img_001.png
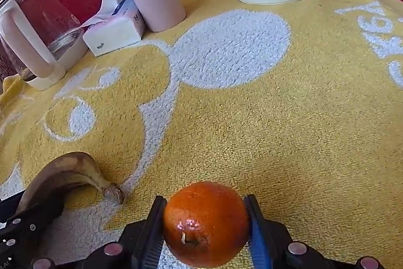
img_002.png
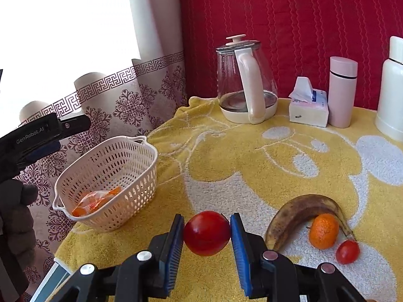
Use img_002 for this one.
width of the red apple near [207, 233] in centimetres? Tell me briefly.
Close to 3.0 cm.
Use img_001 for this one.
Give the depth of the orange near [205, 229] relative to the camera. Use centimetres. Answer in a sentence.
The camera is 9.2 cm from the orange near [205, 229].
